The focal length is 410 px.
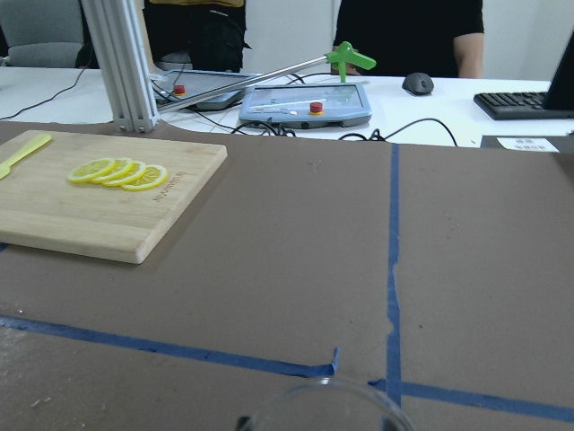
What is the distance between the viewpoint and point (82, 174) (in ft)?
1.649

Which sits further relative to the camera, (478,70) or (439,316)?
(478,70)

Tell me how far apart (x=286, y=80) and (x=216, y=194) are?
0.720m

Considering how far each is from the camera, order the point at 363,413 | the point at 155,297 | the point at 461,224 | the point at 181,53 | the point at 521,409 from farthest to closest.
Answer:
the point at 181,53
the point at 461,224
the point at 155,297
the point at 521,409
the point at 363,413

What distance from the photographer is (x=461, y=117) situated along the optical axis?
0.951 m

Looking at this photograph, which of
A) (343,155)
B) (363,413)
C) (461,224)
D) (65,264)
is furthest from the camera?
(343,155)

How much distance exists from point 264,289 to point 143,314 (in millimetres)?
104

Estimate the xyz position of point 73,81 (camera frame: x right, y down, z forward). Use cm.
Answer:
(-66.6, -41.3, 128.8)

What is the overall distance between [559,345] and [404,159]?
31.2 cm

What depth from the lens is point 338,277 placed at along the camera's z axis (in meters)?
0.378

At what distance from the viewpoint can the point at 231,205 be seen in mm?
483

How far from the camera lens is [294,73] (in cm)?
117.0

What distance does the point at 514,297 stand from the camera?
35.2cm

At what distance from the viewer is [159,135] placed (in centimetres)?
63.5

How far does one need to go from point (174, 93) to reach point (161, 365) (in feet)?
2.823

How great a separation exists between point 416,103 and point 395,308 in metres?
0.804

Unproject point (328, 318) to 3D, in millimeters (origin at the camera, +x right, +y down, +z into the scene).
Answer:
(33, 85, 339)

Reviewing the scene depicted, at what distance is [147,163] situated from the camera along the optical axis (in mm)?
536

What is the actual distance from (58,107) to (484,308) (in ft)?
3.696

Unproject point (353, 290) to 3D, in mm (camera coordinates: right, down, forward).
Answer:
(58, 67, 364)

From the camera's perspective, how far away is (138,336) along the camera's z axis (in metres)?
0.329

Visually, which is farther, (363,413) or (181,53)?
(181,53)

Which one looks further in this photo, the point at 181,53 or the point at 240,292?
the point at 181,53
